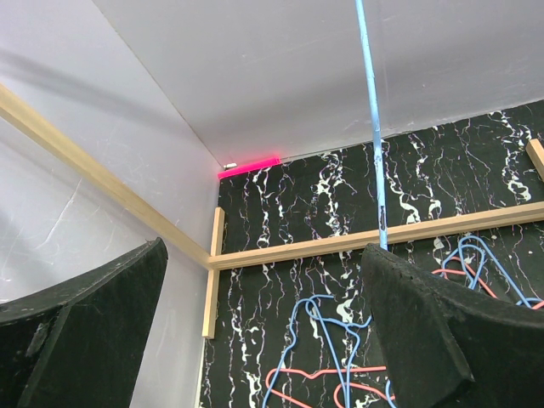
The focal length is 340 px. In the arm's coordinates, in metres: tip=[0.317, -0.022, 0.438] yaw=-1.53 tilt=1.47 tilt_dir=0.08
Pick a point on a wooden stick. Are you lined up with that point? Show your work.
Wooden stick: pixel (15, 110)
Where the gripper would land if lowered straight down: (365, 373)
Gap right in the image ≈ -0.265 m
Gap up in the image ≈ 0.195 m
Image right, in the arm's axes = (cos(yaw), sin(yaw)) = (cos(-1.53), sin(-1.53)) = (0.041, -0.999)
Image up, in the arm's axes = (-sin(yaw), cos(yaw)) = (0.999, 0.041)
Move = gap right × image right + gap up × image up = -0.265 × (0.041, -0.999) + 0.195 × (0.999, 0.041) = (0.184, 0.273) m
Goal = tip + move = (0.317, -0.022) + (0.184, 0.273) = (0.501, 0.251) m
Length of the move = √(0.184² + 0.273²) = 0.329 m
Lined up (within 0.02 m)? 0.329 ≥ 0.02, so no
